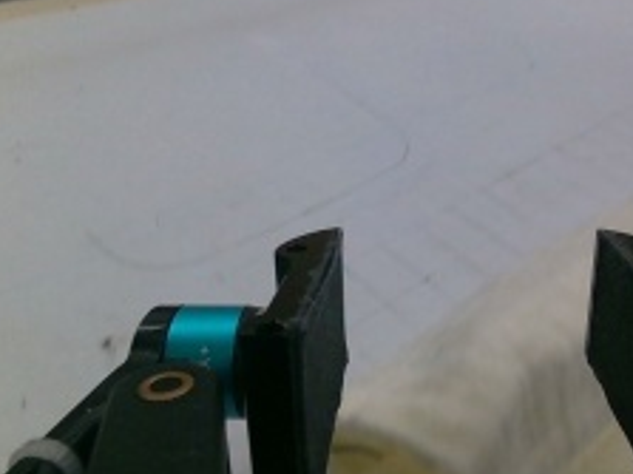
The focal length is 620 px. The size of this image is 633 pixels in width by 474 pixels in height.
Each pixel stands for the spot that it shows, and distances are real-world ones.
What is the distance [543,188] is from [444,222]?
5.6 centimetres

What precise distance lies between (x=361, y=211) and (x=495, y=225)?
55 mm

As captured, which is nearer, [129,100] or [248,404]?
[248,404]

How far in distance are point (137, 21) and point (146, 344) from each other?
33.7 cm

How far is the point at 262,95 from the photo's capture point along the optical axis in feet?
1.04

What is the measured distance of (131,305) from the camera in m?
0.21

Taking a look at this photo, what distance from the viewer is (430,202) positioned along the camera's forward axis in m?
0.25

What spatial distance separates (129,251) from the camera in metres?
0.23

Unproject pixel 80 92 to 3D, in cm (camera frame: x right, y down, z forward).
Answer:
(-11.0, -6.9, 31.1)

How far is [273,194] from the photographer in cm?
25.5

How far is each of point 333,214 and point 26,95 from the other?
0.532ft

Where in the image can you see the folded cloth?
(489, 407)

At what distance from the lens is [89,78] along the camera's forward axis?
0.32 m

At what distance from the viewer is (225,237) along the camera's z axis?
0.23 metres

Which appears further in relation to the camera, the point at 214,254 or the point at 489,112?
the point at 489,112

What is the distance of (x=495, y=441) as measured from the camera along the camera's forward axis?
121mm

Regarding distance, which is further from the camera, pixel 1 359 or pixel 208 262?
pixel 208 262

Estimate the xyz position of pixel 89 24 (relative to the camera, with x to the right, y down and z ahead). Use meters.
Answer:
(-0.126, -0.120, 0.370)
